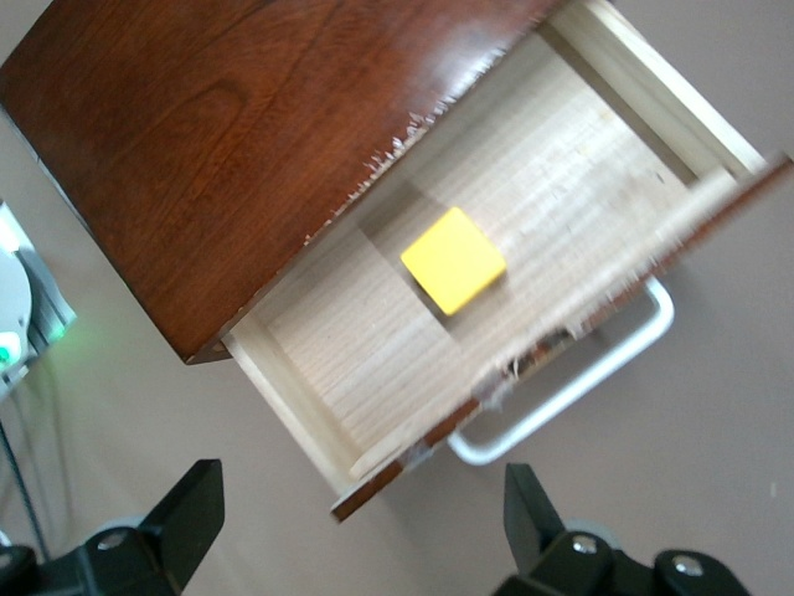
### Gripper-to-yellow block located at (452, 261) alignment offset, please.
right by 45 millimeters; up by 67 millimeters

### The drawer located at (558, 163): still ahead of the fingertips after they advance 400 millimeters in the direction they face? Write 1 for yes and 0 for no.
0

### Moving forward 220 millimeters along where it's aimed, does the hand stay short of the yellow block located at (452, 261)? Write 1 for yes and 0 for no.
0

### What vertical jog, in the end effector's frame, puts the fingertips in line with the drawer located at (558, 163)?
up by 134 millimeters

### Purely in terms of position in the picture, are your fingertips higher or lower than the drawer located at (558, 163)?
lower

